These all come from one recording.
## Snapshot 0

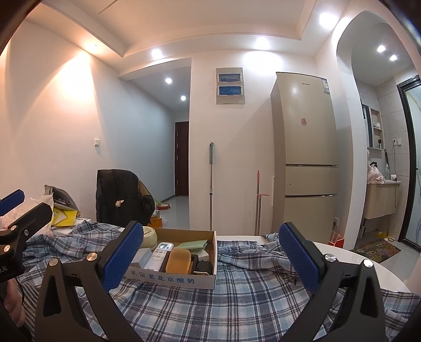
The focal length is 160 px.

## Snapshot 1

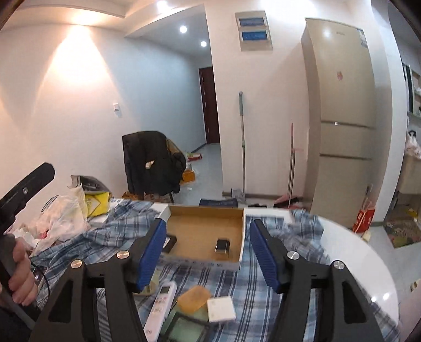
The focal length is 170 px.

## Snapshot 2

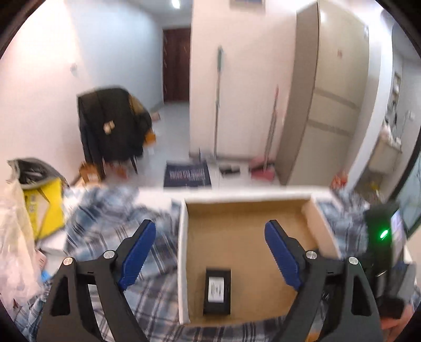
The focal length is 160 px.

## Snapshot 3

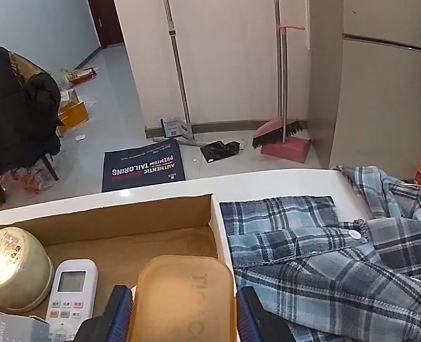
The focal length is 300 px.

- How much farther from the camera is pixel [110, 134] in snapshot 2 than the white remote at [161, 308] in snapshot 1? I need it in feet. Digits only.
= 2.8
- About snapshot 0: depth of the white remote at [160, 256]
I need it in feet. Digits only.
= 1.0
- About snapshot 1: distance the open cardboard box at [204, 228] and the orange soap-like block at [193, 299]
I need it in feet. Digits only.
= 0.7
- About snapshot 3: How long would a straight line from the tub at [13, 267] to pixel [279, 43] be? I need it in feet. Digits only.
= 4.1
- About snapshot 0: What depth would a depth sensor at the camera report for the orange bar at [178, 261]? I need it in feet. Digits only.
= 0.9
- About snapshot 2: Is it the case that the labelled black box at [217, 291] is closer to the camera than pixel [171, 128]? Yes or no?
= yes
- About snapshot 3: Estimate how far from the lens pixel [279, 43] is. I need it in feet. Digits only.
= 3.8
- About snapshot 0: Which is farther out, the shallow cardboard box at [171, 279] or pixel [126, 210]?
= pixel [126, 210]
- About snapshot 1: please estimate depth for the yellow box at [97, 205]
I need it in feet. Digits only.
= 1.8
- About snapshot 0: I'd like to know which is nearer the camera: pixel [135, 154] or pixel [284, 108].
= pixel [284, 108]
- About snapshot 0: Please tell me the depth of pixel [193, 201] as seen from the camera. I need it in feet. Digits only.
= 5.9
